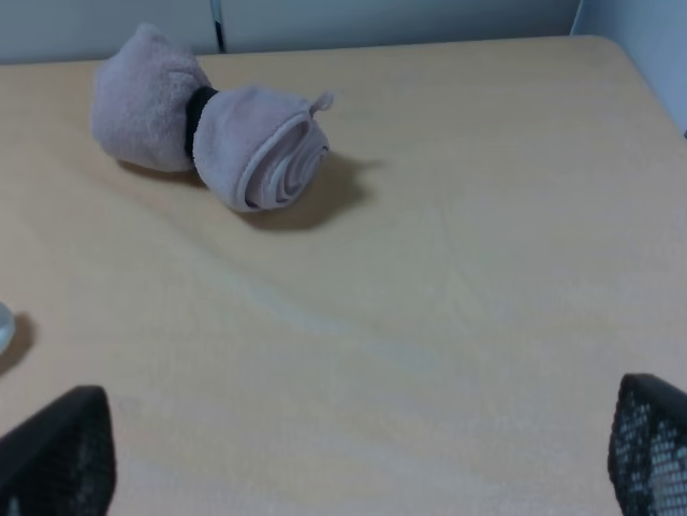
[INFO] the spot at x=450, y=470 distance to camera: 385 mm
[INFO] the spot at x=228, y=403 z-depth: 406 mm
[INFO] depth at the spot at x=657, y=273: 487 mm
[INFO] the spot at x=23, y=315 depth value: 442 mm
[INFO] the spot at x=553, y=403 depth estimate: 415 mm
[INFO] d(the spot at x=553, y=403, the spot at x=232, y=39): 457 mm
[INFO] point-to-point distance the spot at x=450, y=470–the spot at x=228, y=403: 140 mm
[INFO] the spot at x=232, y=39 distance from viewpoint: 650 mm
